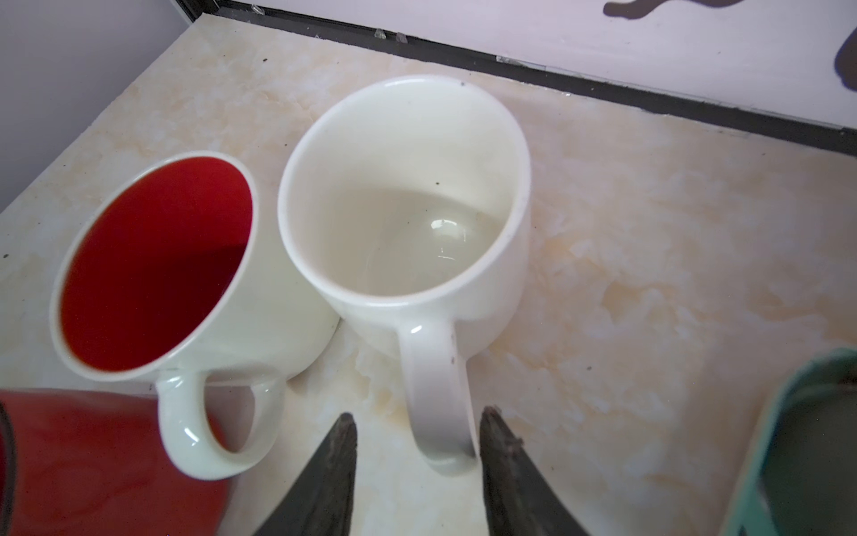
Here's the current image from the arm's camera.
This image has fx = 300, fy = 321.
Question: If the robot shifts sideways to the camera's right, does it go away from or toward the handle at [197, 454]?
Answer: away from

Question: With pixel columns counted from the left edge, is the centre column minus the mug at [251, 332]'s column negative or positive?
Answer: positive

